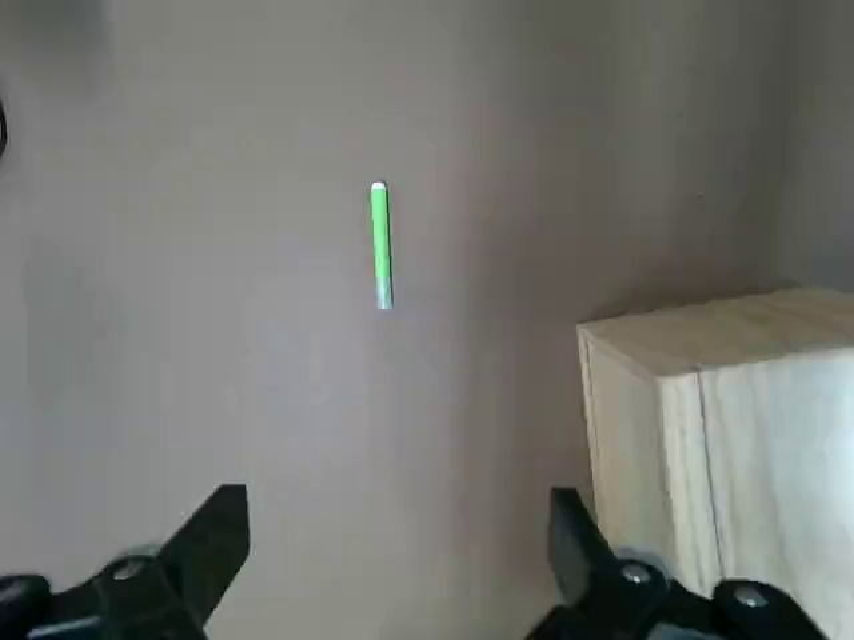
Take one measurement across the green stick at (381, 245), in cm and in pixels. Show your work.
Real size ≈ 13.6 cm
Opposite edges: (378, 181), (385, 309)
Apparent size = √((385 - 378)² + (309 - 181)²) = 128 px
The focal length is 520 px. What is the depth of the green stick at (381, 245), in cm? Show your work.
Distance = focal length × real size / apparent size = 520 × 13.6 / 128 = 55.2 cm
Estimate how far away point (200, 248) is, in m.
0.554
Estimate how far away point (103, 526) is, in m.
0.612
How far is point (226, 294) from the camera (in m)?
0.564
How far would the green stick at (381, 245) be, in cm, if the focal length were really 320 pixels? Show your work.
Distance = focal length × real size / apparent size = 320 × 13.6 / 128 = 34.0 cm
